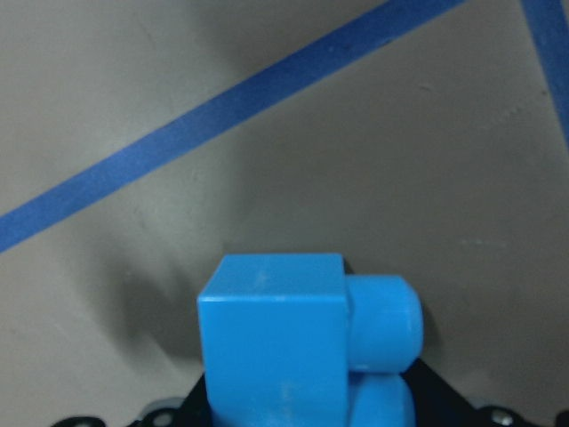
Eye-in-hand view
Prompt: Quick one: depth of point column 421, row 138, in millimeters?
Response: ~120 mm

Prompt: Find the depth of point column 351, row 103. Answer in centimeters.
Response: ~11.8 cm

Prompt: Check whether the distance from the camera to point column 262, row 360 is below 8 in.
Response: Yes

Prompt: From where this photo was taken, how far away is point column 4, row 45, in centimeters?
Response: ~11.3 cm

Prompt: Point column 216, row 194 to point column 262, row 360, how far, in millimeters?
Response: ~50 mm

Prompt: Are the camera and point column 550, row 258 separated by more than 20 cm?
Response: No

